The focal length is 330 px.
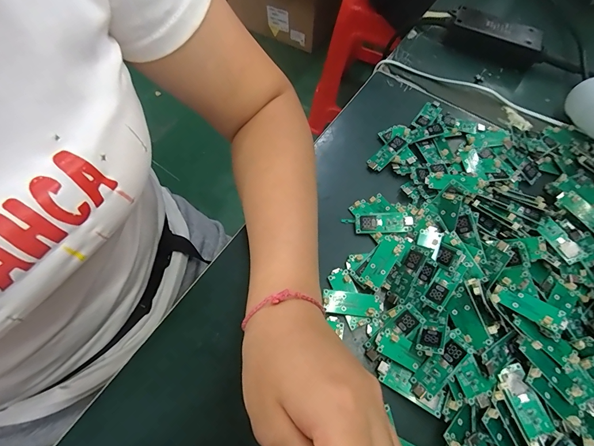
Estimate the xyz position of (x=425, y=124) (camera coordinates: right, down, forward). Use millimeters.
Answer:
(143, -109, 354)

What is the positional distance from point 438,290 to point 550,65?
14.03 inches

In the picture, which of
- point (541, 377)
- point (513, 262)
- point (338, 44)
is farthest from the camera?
point (338, 44)

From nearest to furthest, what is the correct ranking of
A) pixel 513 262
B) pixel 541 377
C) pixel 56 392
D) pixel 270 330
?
1. pixel 270 330
2. pixel 541 377
3. pixel 513 262
4. pixel 56 392

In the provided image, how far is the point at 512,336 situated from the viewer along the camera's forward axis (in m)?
0.240

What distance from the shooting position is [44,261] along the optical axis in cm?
17.0

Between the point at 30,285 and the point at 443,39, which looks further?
the point at 443,39

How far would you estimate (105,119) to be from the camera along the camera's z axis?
17.7 cm

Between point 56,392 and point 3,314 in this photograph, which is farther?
point 56,392

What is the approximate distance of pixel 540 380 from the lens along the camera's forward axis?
0.223 m

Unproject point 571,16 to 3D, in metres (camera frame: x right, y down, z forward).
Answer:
(0.403, -0.302, 0.458)

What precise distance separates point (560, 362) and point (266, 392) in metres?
0.227

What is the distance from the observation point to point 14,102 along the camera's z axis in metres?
0.147

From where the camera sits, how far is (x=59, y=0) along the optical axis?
15.1cm

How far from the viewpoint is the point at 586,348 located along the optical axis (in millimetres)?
231

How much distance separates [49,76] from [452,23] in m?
0.461

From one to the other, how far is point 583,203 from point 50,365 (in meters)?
0.486

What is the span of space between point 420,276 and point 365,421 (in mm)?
157

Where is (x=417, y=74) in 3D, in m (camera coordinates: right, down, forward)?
(0.151, -0.186, 0.400)

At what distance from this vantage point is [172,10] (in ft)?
0.659

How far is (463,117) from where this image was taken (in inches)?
14.56

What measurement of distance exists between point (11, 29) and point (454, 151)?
13.87 inches
